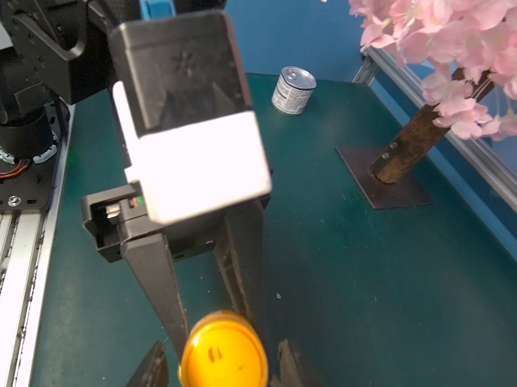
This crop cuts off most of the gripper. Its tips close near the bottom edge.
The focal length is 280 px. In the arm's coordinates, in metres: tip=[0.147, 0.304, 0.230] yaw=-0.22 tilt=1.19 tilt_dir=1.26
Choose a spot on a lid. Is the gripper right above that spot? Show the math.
Lid: pixel (222, 366)
Where the gripper would land: (215, 366)
Offset right in the image ~ 0.003 m
Offset up in the image ~ 0.001 m
Image right, in the arm's axes = (cos(yaw), sin(yaw)) = (cos(-0.22), sin(-0.22)) = (0.976, -0.218)
Image up, in the arm's axes = (-sin(yaw), cos(yaw)) = (0.218, 0.976)
Move = offset right * image right + offset up * image up = 0.003 * (0.976, -0.218) + 0.001 * (0.218, 0.976) = (0.003, 0.000) m
Target = tip + move = (0.147, 0.304) + (0.003, 0.000) = (0.150, 0.304) m
Length of the move = sqrt(0.003**2 + 0.000**2) = 0.003 m
Lined up (within 0.02 m)? 0.003 < 0.02, so yes
